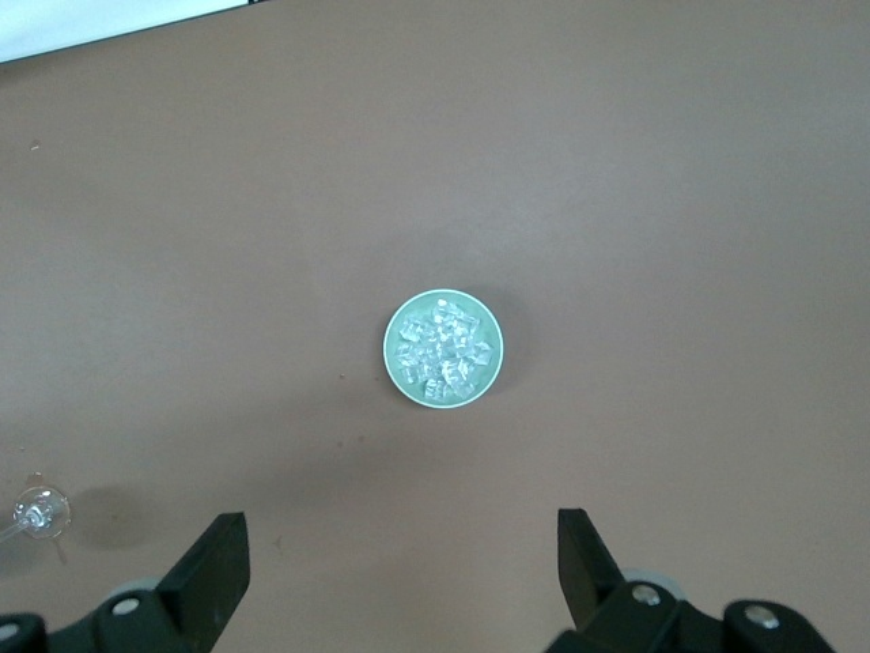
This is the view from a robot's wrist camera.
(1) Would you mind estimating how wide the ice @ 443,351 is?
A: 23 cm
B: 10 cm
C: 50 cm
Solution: B
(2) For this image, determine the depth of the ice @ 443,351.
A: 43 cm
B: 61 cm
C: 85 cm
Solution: B
